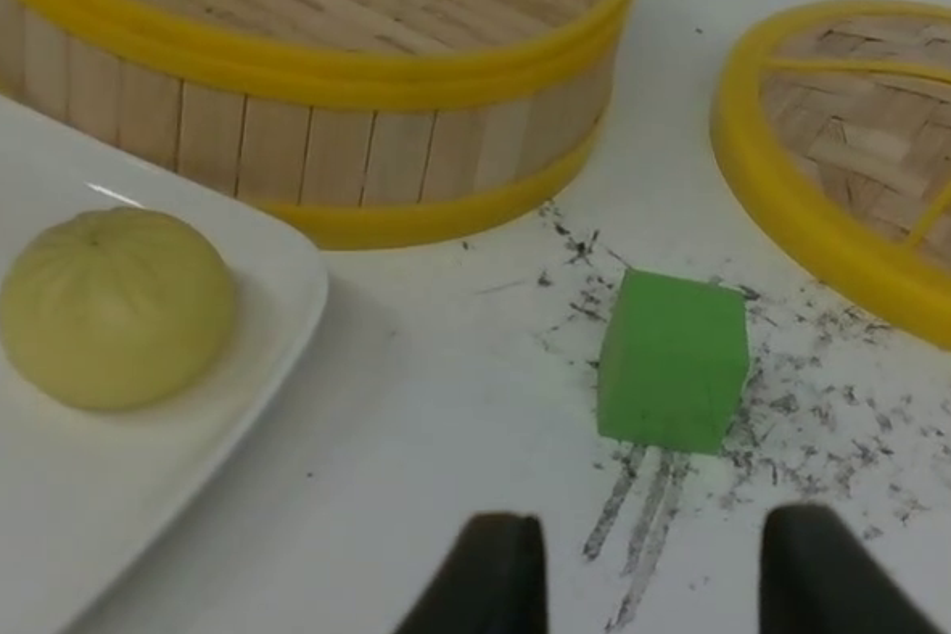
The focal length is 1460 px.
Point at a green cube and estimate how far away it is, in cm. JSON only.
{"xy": [671, 364], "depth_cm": 39.0}
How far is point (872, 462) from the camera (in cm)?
42.0
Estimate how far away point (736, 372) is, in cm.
39.0
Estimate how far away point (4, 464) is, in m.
0.346
